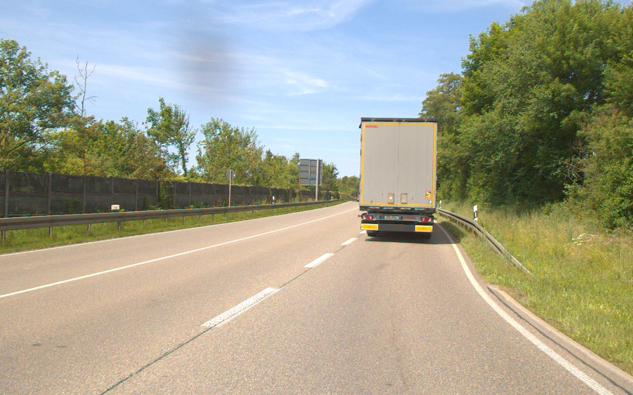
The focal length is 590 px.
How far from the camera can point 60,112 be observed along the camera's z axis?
22229 mm

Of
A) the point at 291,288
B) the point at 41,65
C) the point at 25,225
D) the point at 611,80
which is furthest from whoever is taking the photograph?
the point at 611,80

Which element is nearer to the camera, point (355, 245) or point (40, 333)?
point (40, 333)

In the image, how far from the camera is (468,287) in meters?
10.3

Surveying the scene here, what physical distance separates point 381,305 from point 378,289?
1325 millimetres

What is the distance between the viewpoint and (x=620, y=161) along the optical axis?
20178mm

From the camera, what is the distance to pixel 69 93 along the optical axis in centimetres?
2301

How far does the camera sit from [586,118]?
28.3 metres

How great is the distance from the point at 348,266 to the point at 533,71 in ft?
69.9

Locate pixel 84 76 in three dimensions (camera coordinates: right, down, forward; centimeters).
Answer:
(-1063, -528, 2701)

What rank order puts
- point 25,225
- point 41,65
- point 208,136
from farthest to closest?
point 208,136, point 41,65, point 25,225

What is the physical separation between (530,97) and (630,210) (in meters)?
9.70

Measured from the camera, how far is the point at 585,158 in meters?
25.0

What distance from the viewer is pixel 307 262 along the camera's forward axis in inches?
529

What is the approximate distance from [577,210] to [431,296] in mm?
17326

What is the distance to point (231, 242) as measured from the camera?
62.4ft

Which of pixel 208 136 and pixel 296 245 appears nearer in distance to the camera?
pixel 296 245

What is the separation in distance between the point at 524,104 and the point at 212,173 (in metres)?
28.8

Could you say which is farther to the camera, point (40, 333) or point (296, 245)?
point (296, 245)

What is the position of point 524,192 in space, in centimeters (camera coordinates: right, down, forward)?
(1326, -30, 3761)

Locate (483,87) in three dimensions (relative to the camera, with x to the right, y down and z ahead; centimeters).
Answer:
(1045, -657, 3678)

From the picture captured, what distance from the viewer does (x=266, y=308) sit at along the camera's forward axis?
308 inches

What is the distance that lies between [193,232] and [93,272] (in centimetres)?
1218
